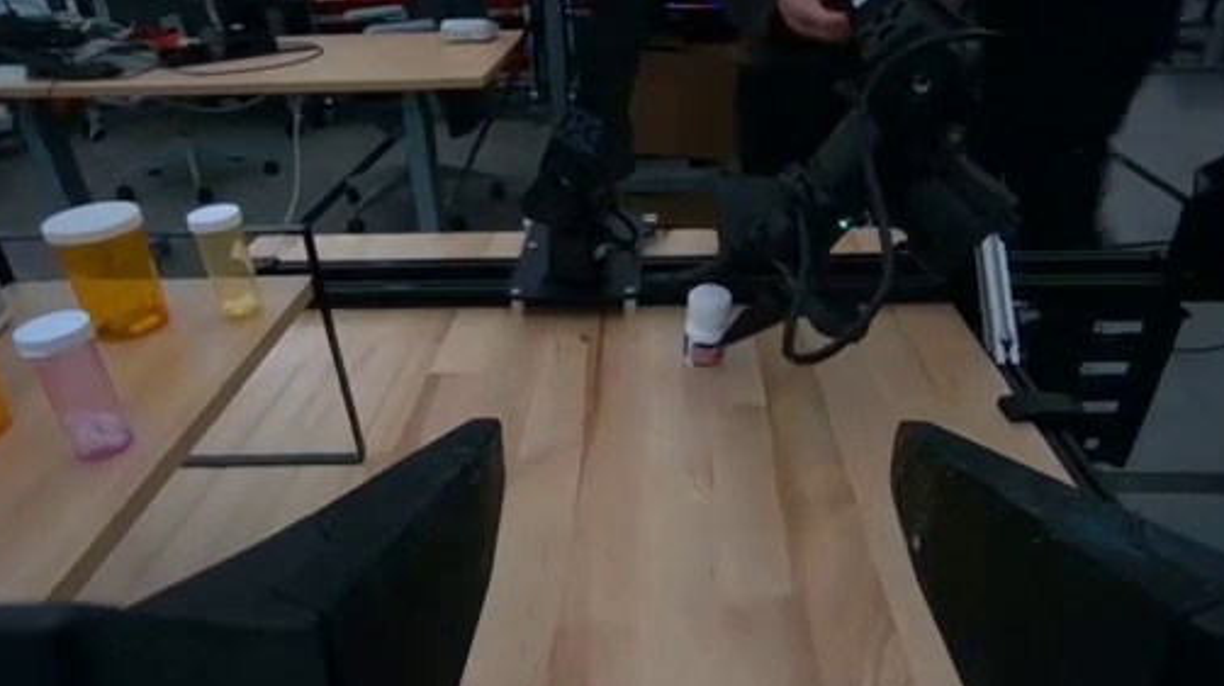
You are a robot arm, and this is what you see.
Would sliding the small yellow vial at x=96, y=234 leftward in the image start closing the horizontal gap to the small white bottle at x=709, y=317? no
With the camera looking straight north, which compass direction, east or west, leads from the pink vial at x=54, y=341 toward the small white bottle at x=709, y=317? east
If this photo were cut into a left photo and a right photo, which one, left or right, would the pink vial at x=54, y=341 mostly be missing from? right
Picture a shutter sliding up over the image from the bottom. Which gets covered first: the small yellow vial at x=96, y=234 or the pink vial at x=54, y=341? the pink vial
With only the camera's flash lighting them and equally reflective surfaces, which should I tell someone will look brighter, the small white bottle at x=709, y=317 or the pink vial at x=54, y=341? the pink vial
